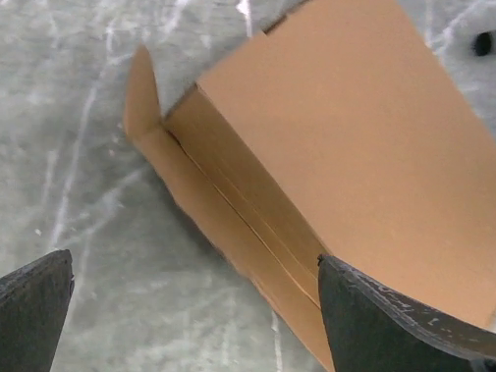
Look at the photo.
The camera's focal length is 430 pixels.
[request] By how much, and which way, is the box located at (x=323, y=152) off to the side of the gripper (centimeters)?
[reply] right 7.3 cm
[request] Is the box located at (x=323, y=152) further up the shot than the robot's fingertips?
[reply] yes
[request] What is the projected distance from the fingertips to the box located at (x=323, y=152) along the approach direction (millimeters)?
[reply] 110 mm
